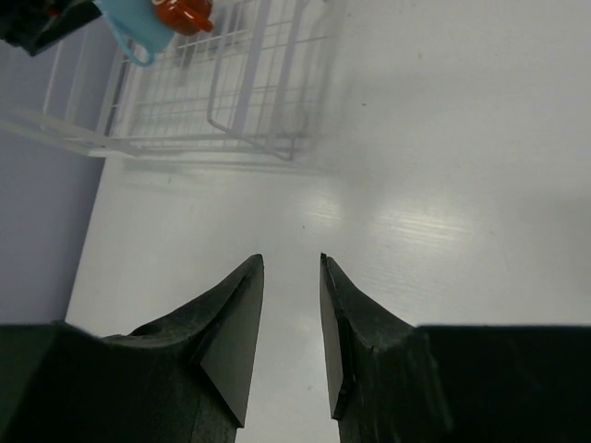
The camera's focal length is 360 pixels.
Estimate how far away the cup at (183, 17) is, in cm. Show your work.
True span: about 7.3 cm
Edges: (158, 17), (208, 17)
Span in pixels = 208 - 158 = 50 px
Depth = focal length * true span / span in pixels = 360 * 7.3 / 50 = 52.6 cm
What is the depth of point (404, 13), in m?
0.41
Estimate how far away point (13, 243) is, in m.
0.64
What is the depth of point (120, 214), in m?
0.65
